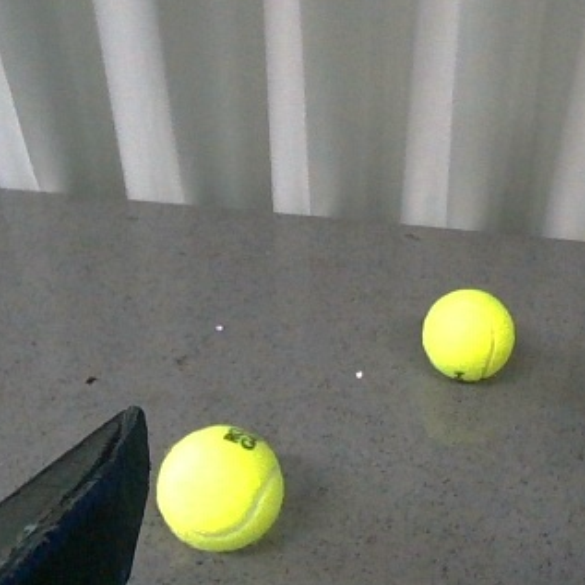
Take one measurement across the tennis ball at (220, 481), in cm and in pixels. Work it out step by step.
Physical size ≈ 6.6 cm
Endpoints: (220, 425), (220, 550)
Apparent size = 550 − 425 = 125 px
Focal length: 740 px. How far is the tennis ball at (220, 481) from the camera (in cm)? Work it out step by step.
Depth = focal length × physical size / apparent size = 740 × 6.6 / 125 = 39.1 cm
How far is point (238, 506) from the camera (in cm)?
38.7
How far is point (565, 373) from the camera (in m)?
0.564
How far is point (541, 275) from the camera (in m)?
0.689
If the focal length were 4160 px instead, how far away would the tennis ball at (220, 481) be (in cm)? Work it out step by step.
Depth = focal length × physical size / apparent size = 4160 × 6.6 / 125 = 219.6 cm
